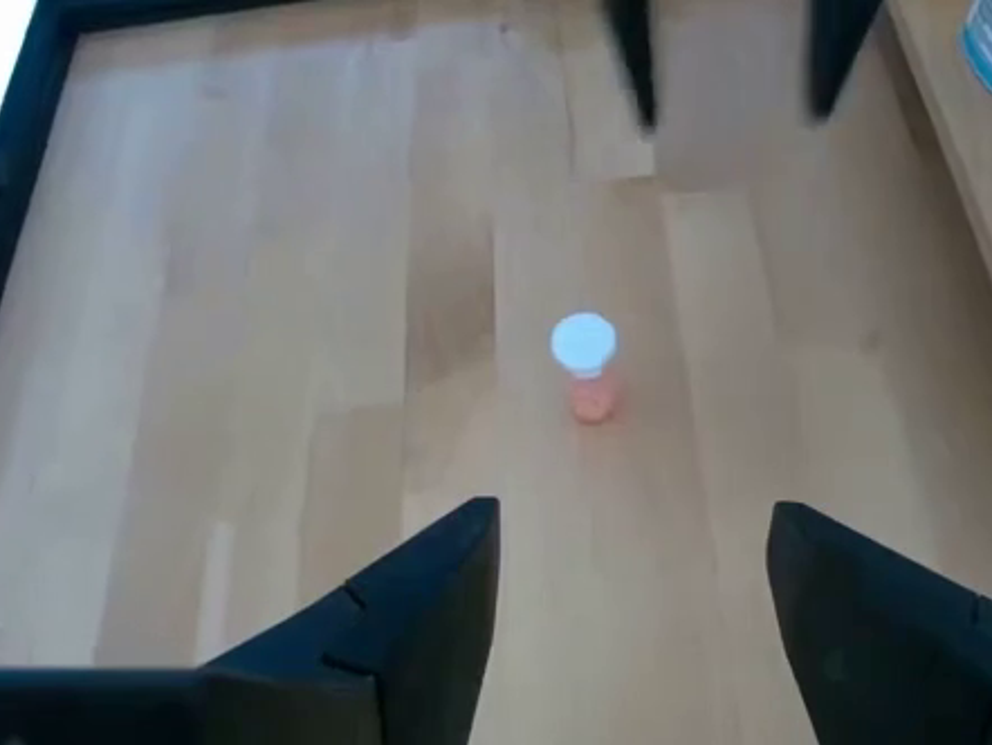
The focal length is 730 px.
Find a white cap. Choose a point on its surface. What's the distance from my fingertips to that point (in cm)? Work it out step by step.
Where the fingertips would meet: at (639, 538), depth ≈ 11.0 cm
White cap: at (582, 335), depth ≈ 29.6 cm
Ahead = object depth - fingertip depth = 29.6 - 11.0 = 18.6 cm
Right of the fingertips ≈ -0.6 cm
Down from the fingertips ≈ -5.0 cm
Straight-line distance = √(ahead² + right² + down²) = √(18.6² + (-0.6)² + (-5.0)²) = 19.3 cm
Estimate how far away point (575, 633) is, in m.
0.31
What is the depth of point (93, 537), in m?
0.35
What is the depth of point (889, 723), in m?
0.07
